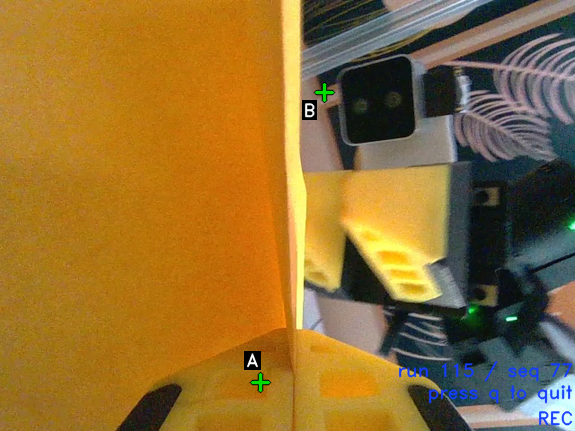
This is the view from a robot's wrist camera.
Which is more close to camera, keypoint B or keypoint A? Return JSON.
{"estimate": "keypoint A"}
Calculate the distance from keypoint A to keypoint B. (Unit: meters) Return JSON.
{"estimate_m": 0.773}
